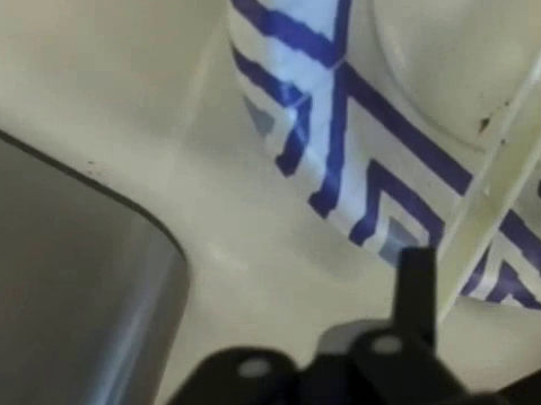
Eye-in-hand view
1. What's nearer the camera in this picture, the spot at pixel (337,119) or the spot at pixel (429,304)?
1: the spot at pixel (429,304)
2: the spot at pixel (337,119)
1
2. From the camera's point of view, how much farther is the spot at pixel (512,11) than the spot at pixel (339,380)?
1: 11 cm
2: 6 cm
2
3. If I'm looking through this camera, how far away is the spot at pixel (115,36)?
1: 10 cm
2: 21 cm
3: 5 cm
2
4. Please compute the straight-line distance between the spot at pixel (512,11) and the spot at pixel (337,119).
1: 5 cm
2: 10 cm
1
